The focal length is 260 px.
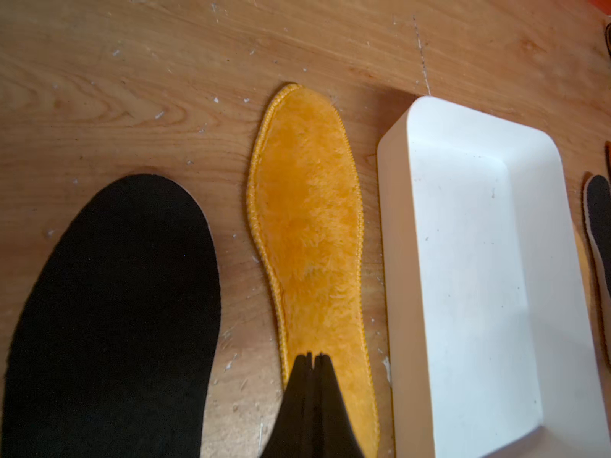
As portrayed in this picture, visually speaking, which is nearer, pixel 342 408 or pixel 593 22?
pixel 342 408

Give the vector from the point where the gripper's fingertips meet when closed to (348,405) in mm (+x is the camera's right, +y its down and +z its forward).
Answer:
(22, 44, 48)

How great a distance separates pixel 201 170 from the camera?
147 mm

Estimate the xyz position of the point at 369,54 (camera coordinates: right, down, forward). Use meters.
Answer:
(0.053, -0.136, 0.209)

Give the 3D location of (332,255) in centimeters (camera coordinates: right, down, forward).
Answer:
(1.7, 1.5, 15.9)

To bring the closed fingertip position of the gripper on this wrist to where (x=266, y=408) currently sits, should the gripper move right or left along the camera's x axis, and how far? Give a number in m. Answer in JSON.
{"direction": "left", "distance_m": 0.023}

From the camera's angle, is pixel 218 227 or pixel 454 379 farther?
pixel 454 379

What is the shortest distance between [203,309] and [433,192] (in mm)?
191

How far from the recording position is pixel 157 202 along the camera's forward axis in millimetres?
131

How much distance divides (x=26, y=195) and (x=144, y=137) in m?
0.055

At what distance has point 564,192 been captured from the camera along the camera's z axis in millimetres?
228

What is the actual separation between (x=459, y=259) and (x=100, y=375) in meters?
0.245

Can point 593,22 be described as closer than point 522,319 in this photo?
No

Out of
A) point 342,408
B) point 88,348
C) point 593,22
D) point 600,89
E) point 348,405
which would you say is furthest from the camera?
point 593,22

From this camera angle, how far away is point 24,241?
114 millimetres

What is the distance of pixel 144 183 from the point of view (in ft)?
0.424

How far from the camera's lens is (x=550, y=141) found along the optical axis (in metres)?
0.228

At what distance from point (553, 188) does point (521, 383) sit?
0.555ft

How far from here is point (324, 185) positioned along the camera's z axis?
0.542ft

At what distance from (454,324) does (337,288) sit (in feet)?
0.381

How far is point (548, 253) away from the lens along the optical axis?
0.771 ft

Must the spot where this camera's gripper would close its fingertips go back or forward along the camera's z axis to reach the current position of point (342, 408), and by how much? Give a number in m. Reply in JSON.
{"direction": "back", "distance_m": 0.027}

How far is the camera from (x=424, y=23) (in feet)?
0.797

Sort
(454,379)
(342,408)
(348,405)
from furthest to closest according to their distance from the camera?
(454,379) > (348,405) > (342,408)

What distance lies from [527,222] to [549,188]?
0.034 metres

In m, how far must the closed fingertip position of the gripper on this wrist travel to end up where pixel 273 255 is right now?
0.068

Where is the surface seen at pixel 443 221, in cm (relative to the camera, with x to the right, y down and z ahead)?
(11.6, -0.6, 21.4)
